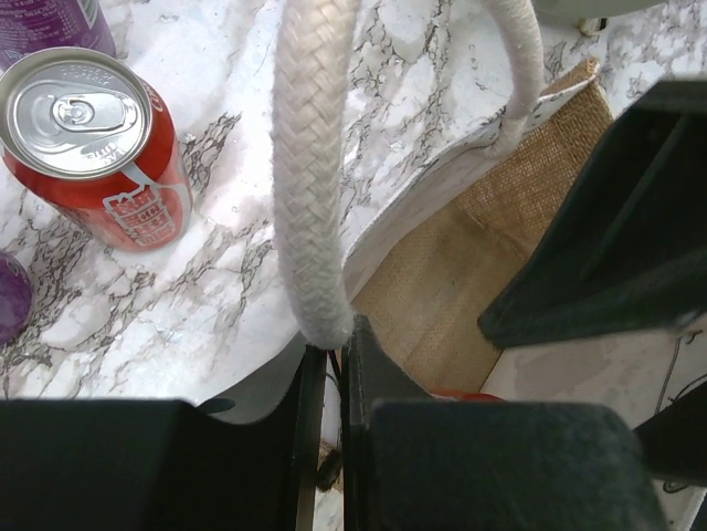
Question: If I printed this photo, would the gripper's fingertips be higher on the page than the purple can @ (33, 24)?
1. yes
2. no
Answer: 2

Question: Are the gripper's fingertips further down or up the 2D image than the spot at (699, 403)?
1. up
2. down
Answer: 1

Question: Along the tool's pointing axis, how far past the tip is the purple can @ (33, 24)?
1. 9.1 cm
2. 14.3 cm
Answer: 2

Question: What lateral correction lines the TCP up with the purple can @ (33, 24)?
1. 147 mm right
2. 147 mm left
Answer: 2

